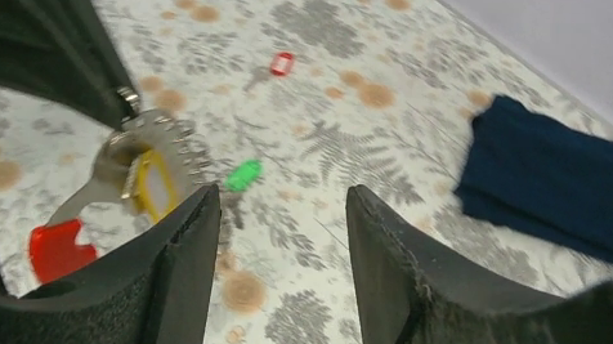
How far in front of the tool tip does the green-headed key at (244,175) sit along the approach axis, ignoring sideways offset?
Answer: 239 mm.
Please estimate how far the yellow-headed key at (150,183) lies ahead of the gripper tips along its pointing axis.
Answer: 31 mm.
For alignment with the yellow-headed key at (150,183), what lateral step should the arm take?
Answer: Left 53 mm.
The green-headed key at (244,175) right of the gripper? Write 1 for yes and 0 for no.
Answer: 0
